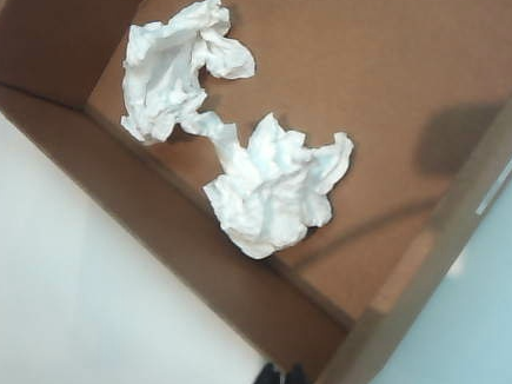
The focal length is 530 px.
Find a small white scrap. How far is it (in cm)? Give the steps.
Position in the image: (166, 55)
Edge pixels: (125, 99), (228, 23)
Size in the image = sqrt((228 - 125)^2 + (99 - 23)^2) = 128 px
Actual size: about 5.6 cm
Depth = focal length * actual size / size in the image = 530 * 5.6 / 128 = 23.2 cm
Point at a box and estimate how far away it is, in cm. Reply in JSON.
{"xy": [427, 27], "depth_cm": 21.1}
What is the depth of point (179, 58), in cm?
23.0
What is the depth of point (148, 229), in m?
0.189
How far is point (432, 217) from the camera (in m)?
0.142
